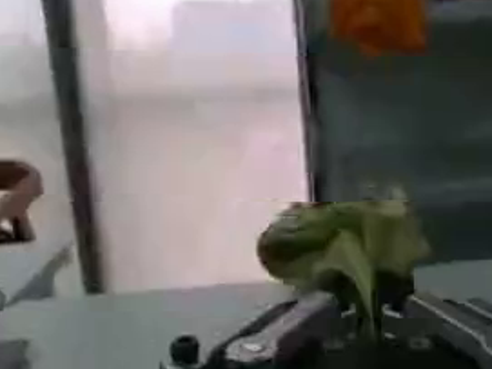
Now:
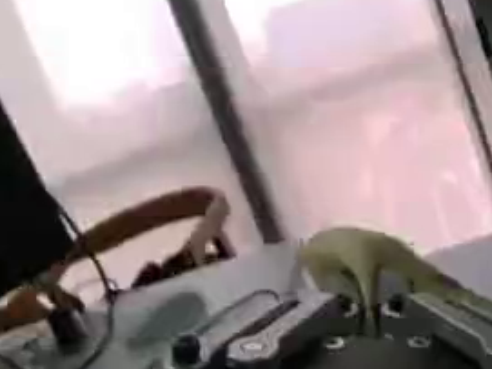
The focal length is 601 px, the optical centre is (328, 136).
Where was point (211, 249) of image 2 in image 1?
[7, 228]
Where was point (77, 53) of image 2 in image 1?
out of view
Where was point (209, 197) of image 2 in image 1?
[23, 173]
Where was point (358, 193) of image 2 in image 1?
[184, 207]
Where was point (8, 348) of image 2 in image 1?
out of view
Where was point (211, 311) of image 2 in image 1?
out of view
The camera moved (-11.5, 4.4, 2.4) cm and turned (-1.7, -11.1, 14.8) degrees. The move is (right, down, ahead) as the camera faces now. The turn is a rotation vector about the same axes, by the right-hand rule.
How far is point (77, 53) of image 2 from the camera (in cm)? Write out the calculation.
In image 1: out of view, so can't triangulate
Depth ≈ 187.1 cm
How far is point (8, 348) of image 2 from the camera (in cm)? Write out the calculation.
In image 1: out of view, so can't triangulate
Depth ≈ 85.4 cm
